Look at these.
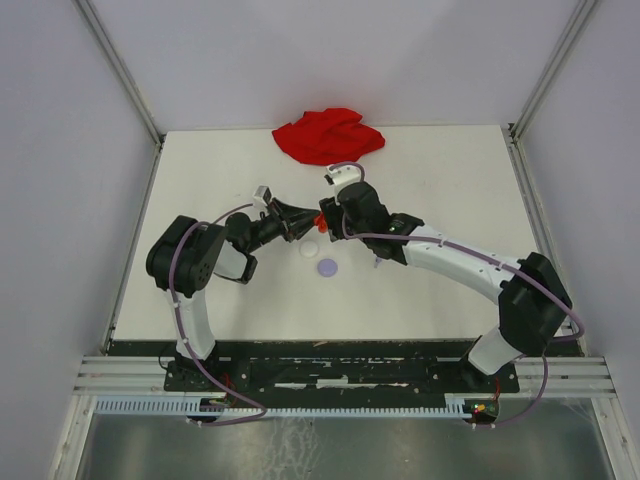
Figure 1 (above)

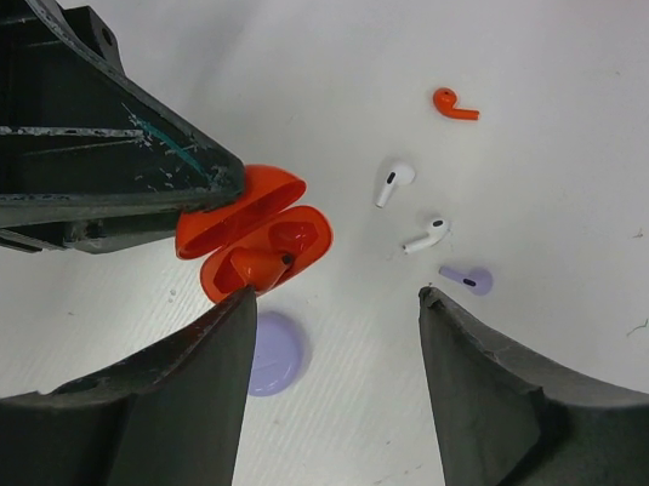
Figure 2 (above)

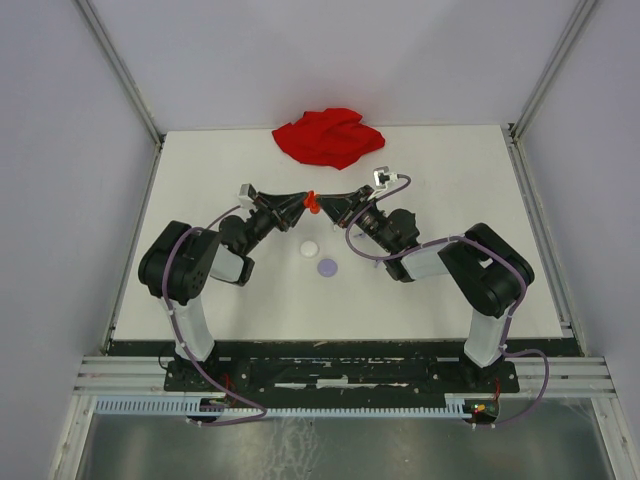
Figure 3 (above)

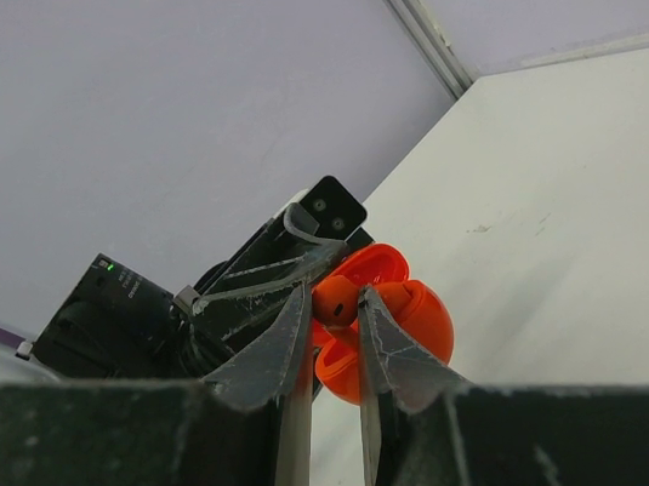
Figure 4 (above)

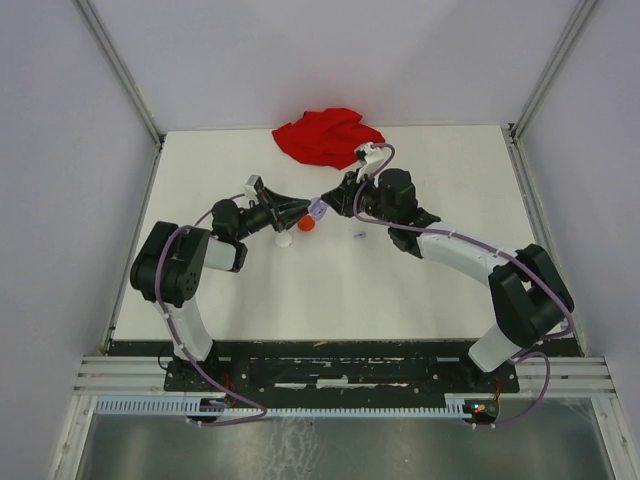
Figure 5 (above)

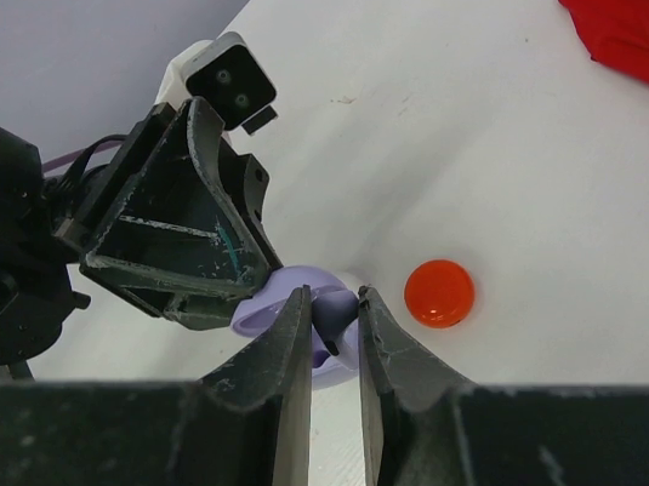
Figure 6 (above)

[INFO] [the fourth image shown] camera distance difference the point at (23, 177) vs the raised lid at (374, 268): 44 centimeters.
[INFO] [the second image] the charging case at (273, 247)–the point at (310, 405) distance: 17 centimeters.
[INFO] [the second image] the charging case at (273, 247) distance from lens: 16 centimeters.
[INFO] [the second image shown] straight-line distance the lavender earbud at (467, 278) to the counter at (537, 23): 18 centimeters.
